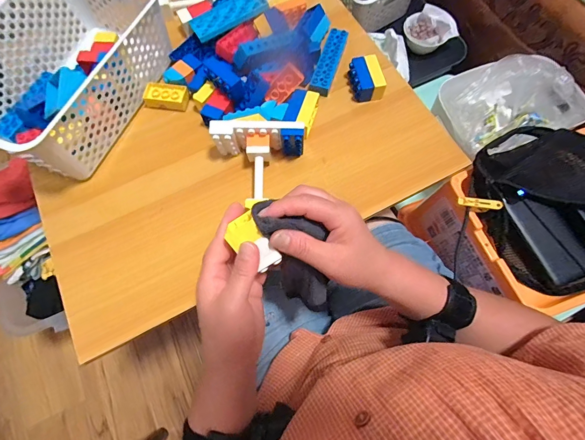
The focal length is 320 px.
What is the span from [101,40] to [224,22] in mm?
197

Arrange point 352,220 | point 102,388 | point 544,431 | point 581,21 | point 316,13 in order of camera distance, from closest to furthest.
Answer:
point 544,431
point 352,220
point 316,13
point 581,21
point 102,388

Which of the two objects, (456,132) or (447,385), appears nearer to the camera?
(447,385)

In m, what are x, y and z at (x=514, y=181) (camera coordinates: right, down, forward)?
(0.337, -0.058, 0.486)

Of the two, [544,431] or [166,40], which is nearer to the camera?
[544,431]

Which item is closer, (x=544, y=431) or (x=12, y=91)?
(x=544, y=431)

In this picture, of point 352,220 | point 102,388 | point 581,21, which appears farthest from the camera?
point 102,388

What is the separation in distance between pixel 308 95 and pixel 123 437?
2.996ft

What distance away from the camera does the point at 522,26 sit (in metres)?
0.688

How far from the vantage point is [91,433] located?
2.636 feet

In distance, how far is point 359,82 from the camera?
0.500 m

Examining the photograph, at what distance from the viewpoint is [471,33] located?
0.824m

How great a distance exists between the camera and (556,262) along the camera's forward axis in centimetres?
46.0

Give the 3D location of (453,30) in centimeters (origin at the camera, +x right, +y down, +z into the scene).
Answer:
(39.0, -45.8, 77.6)

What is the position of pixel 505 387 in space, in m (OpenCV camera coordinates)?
(0.142, 0.112, 0.213)

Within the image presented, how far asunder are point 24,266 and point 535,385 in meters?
0.849

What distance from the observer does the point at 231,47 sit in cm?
51.0

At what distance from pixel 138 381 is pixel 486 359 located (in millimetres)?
865

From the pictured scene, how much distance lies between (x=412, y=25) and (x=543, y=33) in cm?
27.8

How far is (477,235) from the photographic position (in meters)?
0.476

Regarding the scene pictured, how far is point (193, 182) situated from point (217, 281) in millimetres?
237

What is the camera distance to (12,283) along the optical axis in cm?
65.6

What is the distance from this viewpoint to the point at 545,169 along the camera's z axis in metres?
0.492
